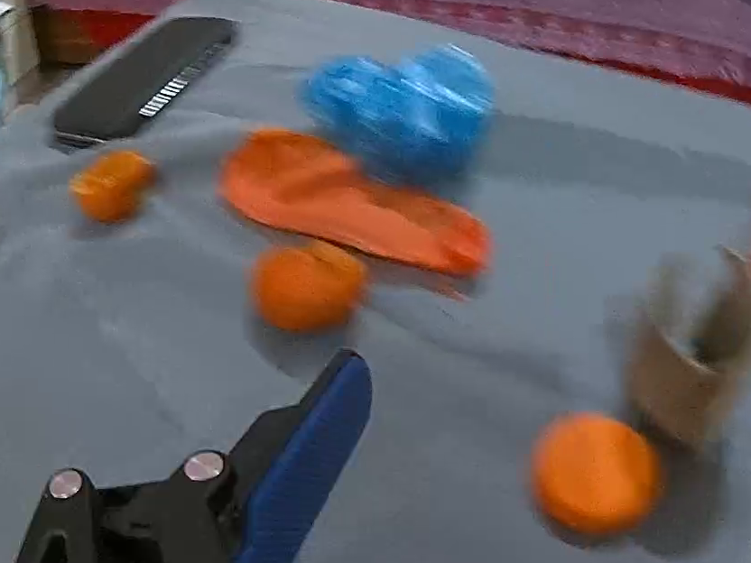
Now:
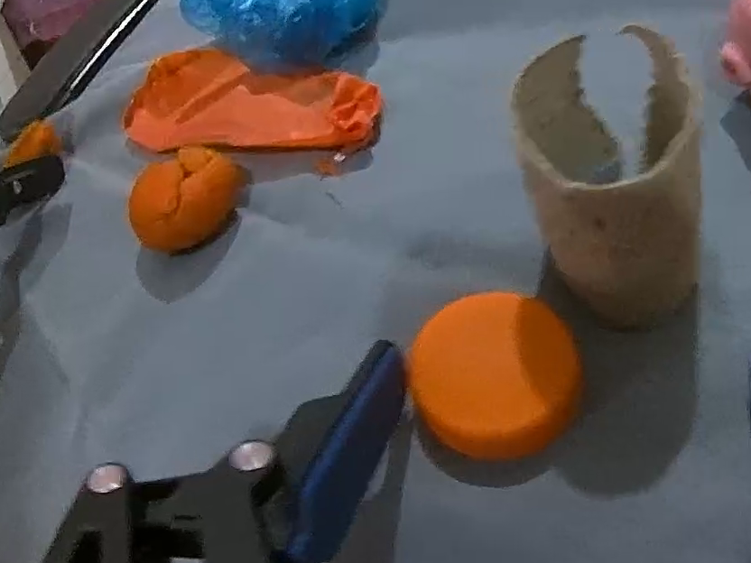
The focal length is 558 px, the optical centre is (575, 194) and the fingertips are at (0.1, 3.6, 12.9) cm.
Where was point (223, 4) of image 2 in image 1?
[346, 106]
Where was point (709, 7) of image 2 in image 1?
[743, 204]
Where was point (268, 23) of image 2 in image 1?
[391, 140]
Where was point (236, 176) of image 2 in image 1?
[359, 277]
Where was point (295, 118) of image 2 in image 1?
[414, 238]
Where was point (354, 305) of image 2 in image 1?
[476, 408]
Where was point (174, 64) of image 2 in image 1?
[273, 138]
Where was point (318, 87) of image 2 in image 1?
[433, 213]
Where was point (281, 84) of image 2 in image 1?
[395, 199]
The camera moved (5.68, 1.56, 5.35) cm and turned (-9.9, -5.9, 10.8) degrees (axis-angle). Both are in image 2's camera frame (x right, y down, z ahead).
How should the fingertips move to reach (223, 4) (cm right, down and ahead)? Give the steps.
Match in image 1: (346, 106)
Lens distortion: too large to triangulate
Estimated depth ≈ 18.9 cm
Right of the camera ≈ -14.7 cm
Down from the camera ≈ -8.0 cm
Offset = (right, down, depth) − fingertips = (-14.7, -8.0, 18.9) − (0.1, 3.6, 12.9) = (-14.8, -11.6, 6.0) cm
Is that point where the fingertips would close? no
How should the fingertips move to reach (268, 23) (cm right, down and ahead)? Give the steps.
Match in image 1: (391, 140)
Lens distortion: too large to triangulate
Estimated depth ≈ 18.9 cm
Right of the camera ≈ -12.1 cm
Down from the camera ≈ -6.8 cm
Offset = (right, down, depth) − fingertips = (-12.1, -6.8, 18.9) − (0.1, 3.6, 12.9) = (-12.2, -10.4, 6.0) cm
Is that point where the fingertips would close? no
